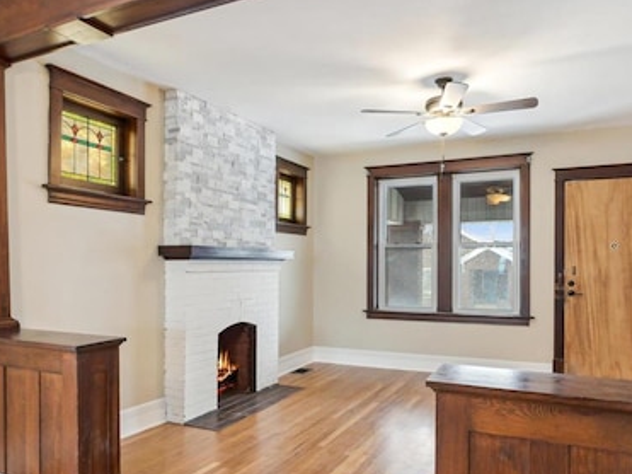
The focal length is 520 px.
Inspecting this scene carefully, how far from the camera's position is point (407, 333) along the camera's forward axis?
6.20 meters

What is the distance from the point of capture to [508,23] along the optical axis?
305 centimetres

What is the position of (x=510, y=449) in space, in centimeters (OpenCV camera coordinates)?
(61, 67, 164)

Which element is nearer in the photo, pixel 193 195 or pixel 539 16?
pixel 539 16

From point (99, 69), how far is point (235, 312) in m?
2.28

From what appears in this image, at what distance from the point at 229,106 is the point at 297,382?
2845 millimetres

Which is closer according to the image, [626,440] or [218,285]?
[626,440]

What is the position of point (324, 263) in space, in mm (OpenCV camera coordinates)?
(97, 351, 6708)

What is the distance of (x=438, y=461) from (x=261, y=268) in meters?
3.54

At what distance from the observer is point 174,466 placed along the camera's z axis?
3095 millimetres

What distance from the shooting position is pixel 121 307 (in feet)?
12.2

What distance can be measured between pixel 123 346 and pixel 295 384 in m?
2.12

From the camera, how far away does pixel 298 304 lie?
636cm

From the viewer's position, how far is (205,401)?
417 cm

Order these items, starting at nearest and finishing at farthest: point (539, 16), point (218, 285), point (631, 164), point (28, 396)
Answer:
point (28, 396) → point (539, 16) → point (218, 285) → point (631, 164)

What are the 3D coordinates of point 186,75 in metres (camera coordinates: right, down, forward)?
(-0.97, -1.19, 3.88)

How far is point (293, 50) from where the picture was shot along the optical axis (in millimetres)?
3425

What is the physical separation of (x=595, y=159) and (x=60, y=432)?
5.43m

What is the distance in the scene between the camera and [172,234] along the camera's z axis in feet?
13.5

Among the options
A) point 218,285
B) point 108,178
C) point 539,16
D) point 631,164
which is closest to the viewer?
point 539,16

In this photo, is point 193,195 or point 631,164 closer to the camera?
point 193,195

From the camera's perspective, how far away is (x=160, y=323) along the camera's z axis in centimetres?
408

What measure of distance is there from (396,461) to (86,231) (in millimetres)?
2545
